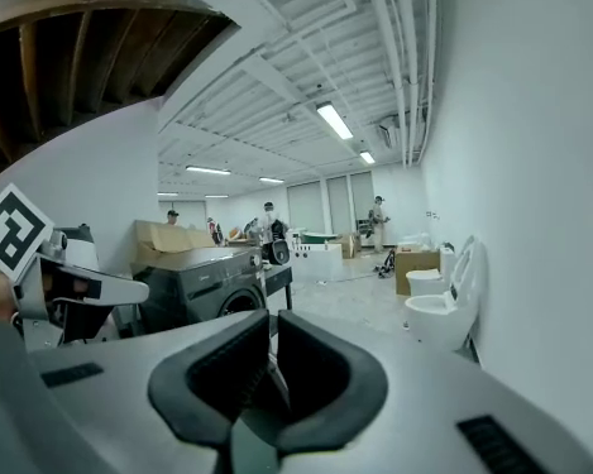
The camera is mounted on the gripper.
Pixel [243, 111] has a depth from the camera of 224.7cm.
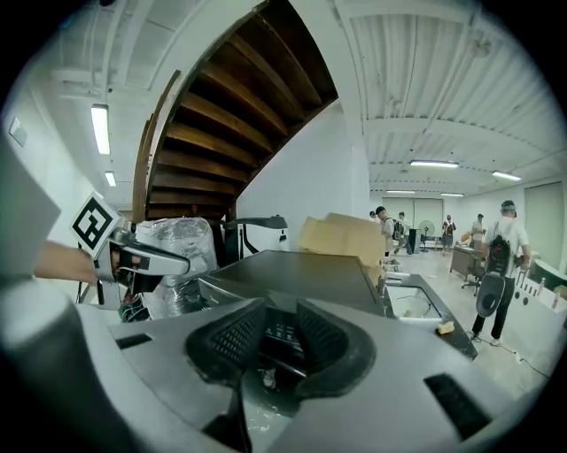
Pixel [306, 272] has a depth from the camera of 50.6cm.
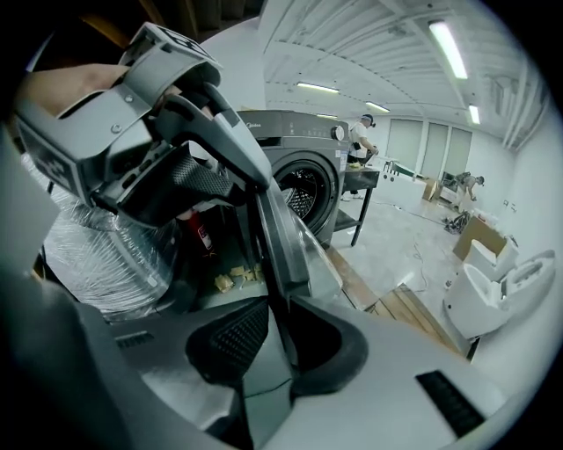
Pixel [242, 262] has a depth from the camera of 89.7cm.
